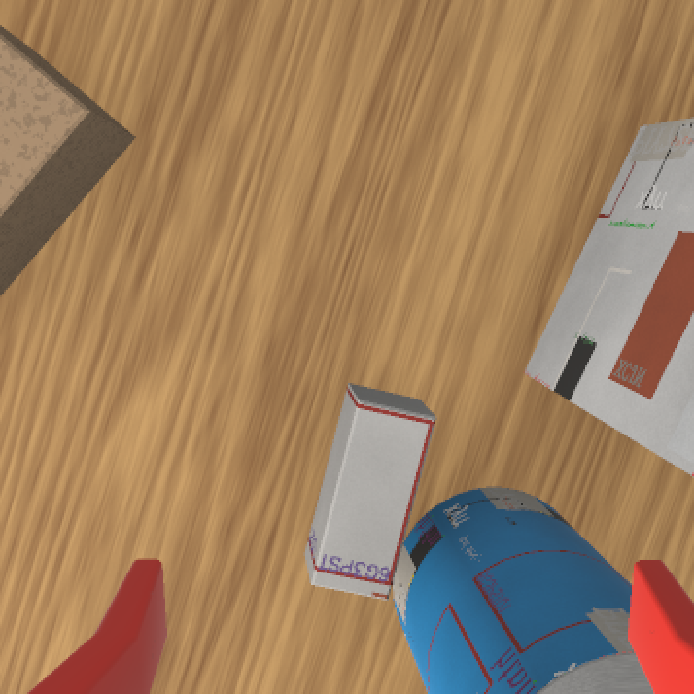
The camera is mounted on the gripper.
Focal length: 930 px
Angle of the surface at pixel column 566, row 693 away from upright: 46 deg
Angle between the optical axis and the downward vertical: 12 deg
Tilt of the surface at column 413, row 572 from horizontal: 90 deg
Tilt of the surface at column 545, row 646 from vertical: 0 deg
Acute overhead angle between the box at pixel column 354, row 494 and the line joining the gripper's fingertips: 75 deg
